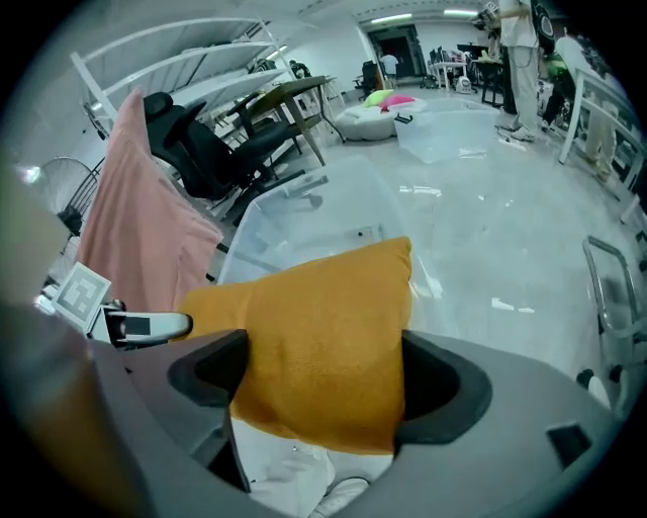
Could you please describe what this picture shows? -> A gripper holds a mustard-yellow cushion in a bright room with a shiny floor, clear plastic bins, a black office chair, tables and a few people in the background.
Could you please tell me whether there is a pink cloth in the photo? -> Yes, a pink cloth is hanging on the left.
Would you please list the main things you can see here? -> I can see a gripper, a cushion, clear plastic bins, a cloth, an office chair, a fan, tables, white racks and people.
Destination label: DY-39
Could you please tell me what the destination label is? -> It is DY-39.
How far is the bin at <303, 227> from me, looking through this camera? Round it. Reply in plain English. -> Looks like 0.63m.
